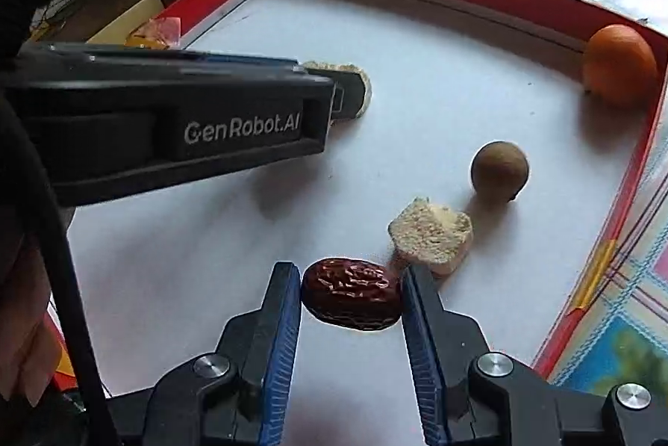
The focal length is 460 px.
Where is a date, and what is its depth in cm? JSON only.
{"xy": [353, 293], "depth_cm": 11.4}
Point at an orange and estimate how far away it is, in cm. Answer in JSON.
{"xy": [619, 58], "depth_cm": 16.4}
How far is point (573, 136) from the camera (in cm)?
17.7
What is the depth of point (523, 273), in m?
0.148
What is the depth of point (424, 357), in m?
0.086
